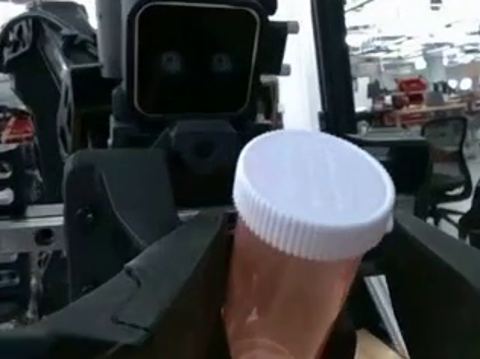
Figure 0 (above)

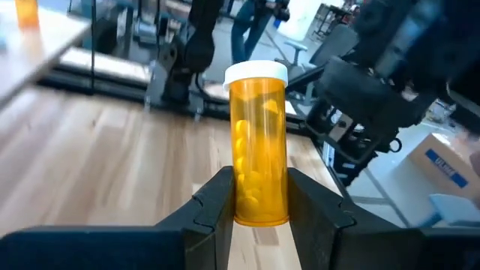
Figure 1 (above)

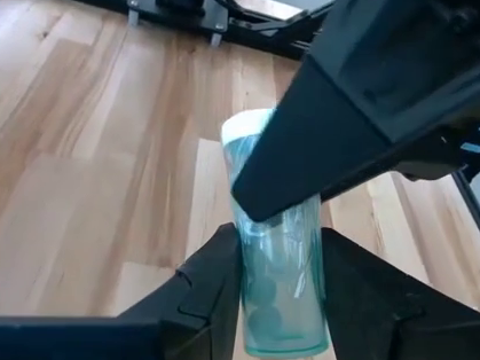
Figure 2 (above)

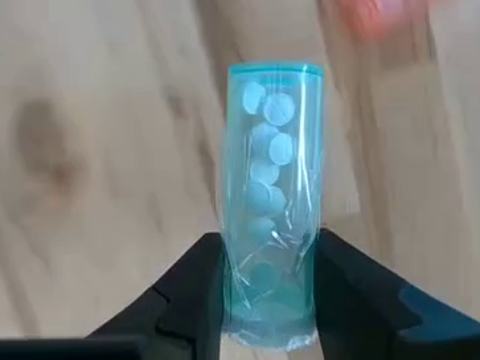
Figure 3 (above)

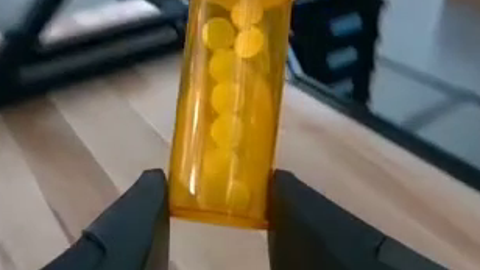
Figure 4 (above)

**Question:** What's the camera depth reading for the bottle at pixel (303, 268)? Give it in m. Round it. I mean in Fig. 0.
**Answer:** about 0.08 m

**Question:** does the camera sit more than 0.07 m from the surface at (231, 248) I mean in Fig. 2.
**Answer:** yes

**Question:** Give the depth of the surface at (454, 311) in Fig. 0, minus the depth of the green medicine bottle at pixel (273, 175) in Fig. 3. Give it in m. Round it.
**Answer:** -0.02 m

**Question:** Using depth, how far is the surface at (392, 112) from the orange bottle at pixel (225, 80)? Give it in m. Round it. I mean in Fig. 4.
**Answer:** about 1.99 m

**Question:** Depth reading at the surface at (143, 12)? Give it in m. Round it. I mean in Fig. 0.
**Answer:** about 0.16 m

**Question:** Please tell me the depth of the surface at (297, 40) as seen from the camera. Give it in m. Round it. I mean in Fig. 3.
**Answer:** about 0.16 m

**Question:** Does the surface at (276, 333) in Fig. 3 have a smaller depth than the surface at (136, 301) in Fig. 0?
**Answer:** no

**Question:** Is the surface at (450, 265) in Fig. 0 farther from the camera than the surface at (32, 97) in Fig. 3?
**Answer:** no

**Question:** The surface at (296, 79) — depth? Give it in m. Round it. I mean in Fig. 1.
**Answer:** about 0.55 m

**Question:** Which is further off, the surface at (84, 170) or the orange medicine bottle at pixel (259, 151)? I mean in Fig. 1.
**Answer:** the surface at (84, 170)

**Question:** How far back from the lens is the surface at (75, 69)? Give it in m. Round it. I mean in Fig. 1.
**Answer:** about 0.50 m

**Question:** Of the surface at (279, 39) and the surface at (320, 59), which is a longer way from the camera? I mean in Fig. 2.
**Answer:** the surface at (279, 39)

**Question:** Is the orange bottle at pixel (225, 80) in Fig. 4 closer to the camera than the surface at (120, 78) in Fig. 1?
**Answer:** yes

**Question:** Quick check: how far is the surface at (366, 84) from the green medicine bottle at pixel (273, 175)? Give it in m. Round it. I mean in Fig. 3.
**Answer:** about 0.09 m

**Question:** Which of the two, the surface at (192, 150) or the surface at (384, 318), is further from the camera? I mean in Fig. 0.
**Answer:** the surface at (384, 318)

